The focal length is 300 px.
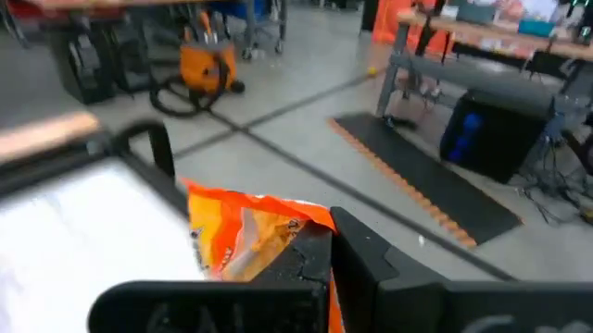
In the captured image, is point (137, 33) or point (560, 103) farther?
point (137, 33)

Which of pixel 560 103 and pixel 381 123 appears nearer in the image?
pixel 560 103

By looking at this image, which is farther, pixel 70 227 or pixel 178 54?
pixel 178 54

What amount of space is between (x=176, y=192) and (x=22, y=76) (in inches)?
125.87

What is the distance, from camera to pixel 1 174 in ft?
1.297

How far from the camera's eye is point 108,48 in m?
2.247

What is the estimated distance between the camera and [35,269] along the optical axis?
305 millimetres

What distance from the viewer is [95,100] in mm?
2328

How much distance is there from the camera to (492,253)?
1.430 metres

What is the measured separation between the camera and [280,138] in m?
2.134

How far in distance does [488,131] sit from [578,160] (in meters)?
0.789

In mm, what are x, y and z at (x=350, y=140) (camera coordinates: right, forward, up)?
(386, 2191, 200)

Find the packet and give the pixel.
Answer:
(246, 232)

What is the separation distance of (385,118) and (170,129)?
1661mm

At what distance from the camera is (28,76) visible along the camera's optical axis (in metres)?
2.571

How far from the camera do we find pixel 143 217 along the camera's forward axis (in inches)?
14.69

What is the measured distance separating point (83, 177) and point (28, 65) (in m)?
3.338

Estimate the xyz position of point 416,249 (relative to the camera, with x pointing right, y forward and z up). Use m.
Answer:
(0.564, 1.421, -0.388)
